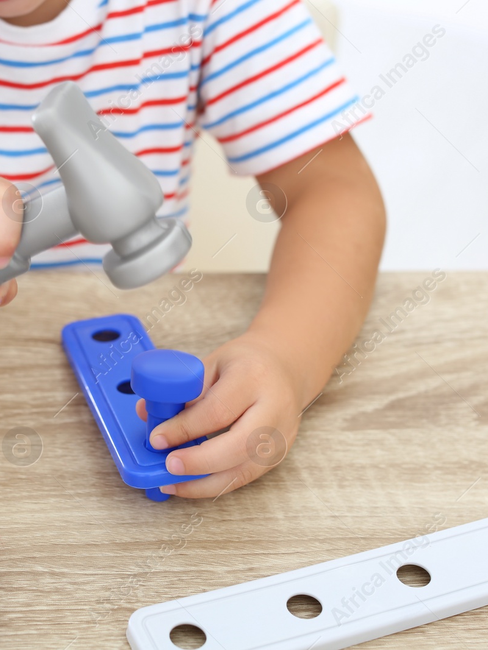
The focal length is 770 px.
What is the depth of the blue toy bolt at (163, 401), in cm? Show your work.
Edges: (165, 349), (165, 499)
Physical span ≈ 9.0 cm
Apparent span = 499 - 349 = 150 px
Distance from the camera = focal length * physical span / apparent span = 770 * 9.0 / 150 = 46.2 cm
